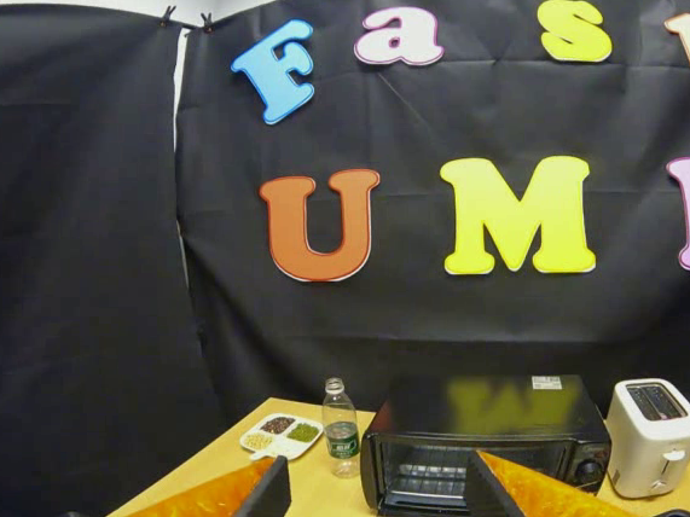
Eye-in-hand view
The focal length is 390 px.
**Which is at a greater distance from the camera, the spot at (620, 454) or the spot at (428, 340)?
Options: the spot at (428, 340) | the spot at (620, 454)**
the spot at (428, 340)

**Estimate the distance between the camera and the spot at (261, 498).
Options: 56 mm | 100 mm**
100 mm

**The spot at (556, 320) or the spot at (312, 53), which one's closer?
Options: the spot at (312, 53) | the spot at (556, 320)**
the spot at (556, 320)

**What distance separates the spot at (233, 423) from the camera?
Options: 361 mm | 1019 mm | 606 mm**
1019 mm

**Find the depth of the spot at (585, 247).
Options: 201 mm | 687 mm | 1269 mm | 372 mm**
687 mm

